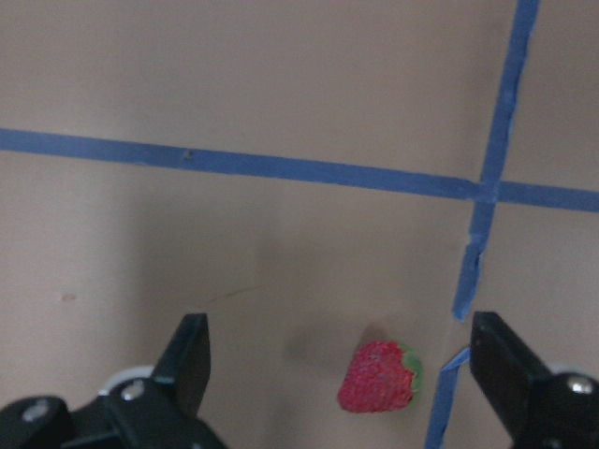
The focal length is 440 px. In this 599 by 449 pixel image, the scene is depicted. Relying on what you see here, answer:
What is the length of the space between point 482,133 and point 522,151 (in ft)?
0.07

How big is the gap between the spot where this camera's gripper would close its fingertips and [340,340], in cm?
5.8

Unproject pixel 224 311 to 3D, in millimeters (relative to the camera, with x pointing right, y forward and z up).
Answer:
(-40, 211, -42)

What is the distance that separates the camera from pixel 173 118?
0.20 meters

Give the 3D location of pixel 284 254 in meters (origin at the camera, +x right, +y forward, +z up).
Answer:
(-0.011, 0.207, -0.015)

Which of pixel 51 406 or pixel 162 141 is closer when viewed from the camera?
pixel 51 406

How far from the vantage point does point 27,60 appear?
19.1 cm

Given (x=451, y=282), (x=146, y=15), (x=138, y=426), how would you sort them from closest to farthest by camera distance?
(x=138, y=426)
(x=146, y=15)
(x=451, y=282)

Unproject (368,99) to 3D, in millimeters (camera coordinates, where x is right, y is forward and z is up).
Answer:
(27, 196, 55)

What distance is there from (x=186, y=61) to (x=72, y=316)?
0.13 meters

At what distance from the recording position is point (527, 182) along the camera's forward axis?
0.665 ft

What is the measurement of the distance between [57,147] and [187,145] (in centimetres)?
5.9

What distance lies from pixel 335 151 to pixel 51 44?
133 mm

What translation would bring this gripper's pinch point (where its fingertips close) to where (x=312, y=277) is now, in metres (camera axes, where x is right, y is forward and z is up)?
(-0.009, 0.049, 0.013)

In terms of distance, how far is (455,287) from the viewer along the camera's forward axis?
210 mm

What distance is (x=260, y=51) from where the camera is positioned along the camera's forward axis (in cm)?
19.2

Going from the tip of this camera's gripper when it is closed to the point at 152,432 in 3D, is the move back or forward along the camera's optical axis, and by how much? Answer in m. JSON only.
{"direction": "back", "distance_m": 0.073}

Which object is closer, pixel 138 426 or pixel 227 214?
pixel 138 426

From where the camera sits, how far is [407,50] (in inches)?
7.58

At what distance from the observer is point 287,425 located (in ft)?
0.72

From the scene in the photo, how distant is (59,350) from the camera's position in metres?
0.21

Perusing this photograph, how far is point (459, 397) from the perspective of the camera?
219 millimetres

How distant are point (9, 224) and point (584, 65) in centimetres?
27.2

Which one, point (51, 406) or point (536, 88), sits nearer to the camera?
point (51, 406)

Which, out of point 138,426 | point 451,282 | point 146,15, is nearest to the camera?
point 138,426

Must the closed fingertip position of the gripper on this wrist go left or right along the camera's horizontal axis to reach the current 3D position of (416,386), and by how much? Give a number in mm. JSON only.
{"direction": "right", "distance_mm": 36}

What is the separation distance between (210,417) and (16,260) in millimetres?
120
